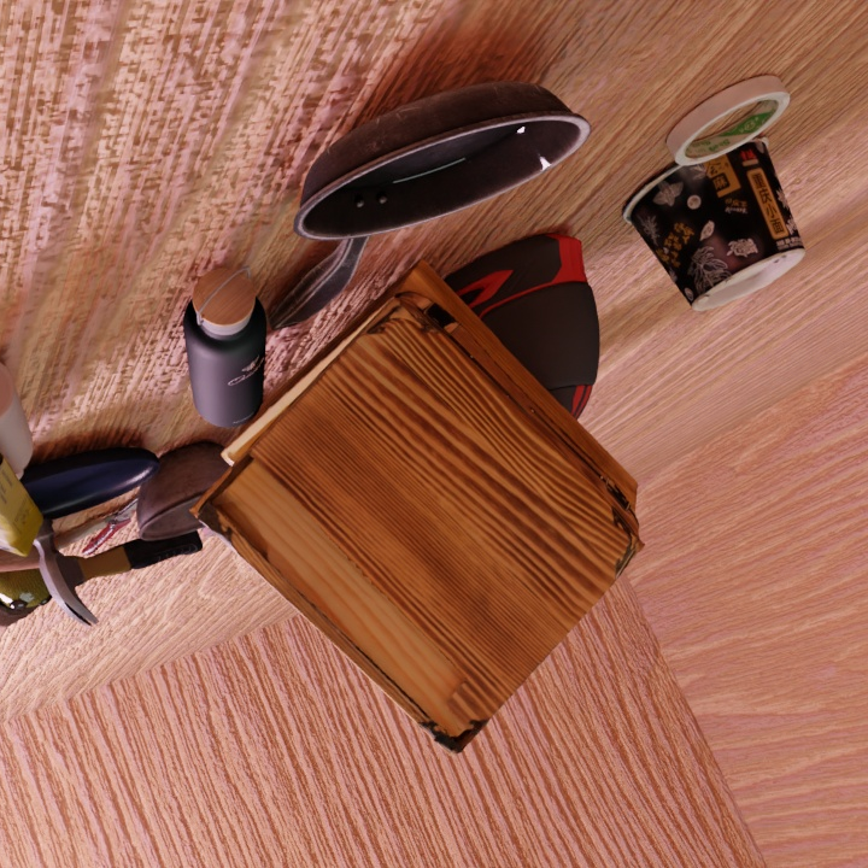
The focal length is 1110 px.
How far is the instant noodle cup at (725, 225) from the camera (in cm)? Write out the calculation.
Edges: (624, 219), (773, 163)
Real size across the line of sight ≈ 14.2 cm
Size in the image = √((773 − 624)² + (219 − 163)²) = 159 px
Depth = focal length × real size ÷ size in the image = 1110 × 14.2 ÷ 159 = 99.1 cm
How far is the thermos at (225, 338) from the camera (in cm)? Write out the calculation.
Edges: (224, 267), (224, 428)
Real size across the line of sight ≈ 12.2 cm
Size in the image = 428 − 267 = 161 px
Depth = focal length × real size ÷ size in the image = 1110 × 12.2 ÷ 161 = 84.1 cm
